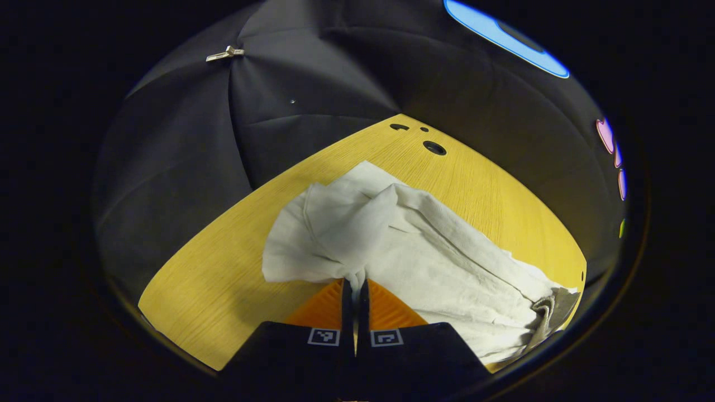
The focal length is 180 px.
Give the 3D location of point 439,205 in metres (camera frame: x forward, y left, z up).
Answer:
(0.187, -0.093, -0.002)

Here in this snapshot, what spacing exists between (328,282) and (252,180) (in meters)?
0.54

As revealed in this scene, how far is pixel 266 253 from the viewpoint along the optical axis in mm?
136

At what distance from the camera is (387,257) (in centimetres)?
15.4

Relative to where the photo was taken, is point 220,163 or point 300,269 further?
point 220,163

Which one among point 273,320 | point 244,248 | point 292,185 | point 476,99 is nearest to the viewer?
point 273,320

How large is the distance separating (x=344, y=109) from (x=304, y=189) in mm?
368

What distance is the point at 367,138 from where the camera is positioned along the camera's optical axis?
30.6 centimetres

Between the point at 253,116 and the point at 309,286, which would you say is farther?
the point at 253,116

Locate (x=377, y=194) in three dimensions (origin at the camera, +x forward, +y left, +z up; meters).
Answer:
(0.203, -0.023, 0.014)

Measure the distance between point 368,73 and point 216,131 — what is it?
44.5 cm

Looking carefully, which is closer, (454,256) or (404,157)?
(454,256)

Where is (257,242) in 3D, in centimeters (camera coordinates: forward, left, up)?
(14.3, 9.1, -3.9)

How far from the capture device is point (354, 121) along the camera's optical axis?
0.46 m

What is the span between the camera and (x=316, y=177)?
0.21 metres

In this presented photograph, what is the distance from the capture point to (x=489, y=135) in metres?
0.32

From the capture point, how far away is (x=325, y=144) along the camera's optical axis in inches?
20.30

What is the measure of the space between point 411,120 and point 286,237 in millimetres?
450

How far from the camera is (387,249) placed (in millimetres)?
161

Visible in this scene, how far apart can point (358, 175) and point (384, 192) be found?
0.164 feet

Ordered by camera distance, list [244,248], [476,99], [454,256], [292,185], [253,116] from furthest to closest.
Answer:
[253,116], [476,99], [292,185], [454,256], [244,248]

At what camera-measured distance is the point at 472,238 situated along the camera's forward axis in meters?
0.17

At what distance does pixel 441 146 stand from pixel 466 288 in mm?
337
